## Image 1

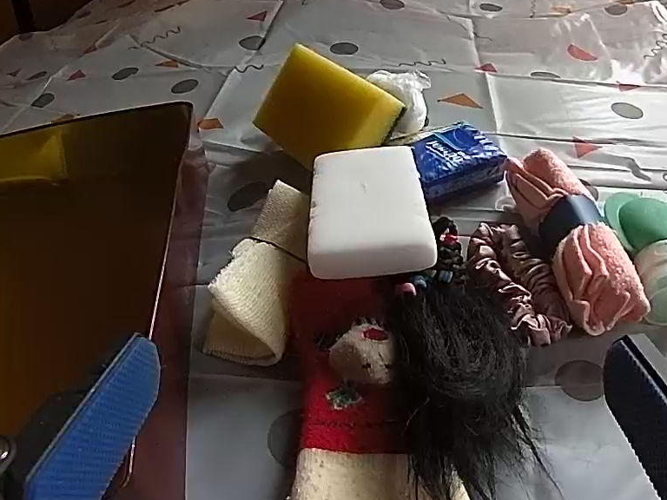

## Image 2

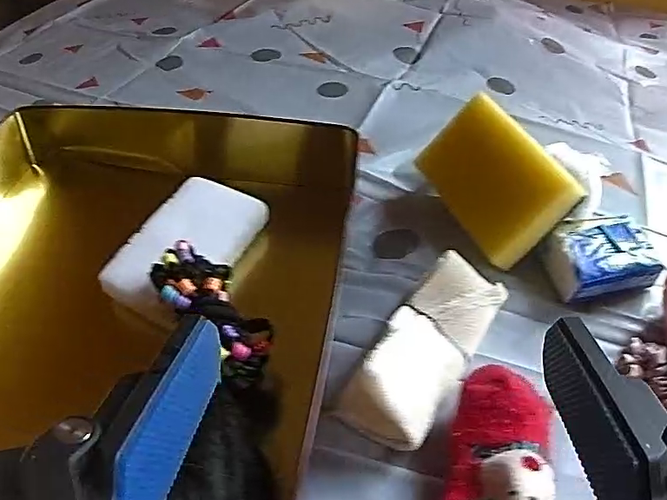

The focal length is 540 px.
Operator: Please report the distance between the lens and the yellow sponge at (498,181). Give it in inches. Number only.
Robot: 12.5
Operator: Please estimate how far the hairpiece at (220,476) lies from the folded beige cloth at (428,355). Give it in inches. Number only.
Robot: 4.4
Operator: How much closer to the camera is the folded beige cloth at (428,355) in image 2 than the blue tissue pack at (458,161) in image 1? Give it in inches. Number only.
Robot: 3.9
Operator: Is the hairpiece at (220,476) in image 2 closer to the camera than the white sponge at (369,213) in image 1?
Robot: yes
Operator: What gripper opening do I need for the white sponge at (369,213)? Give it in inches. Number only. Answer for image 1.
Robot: 2.2
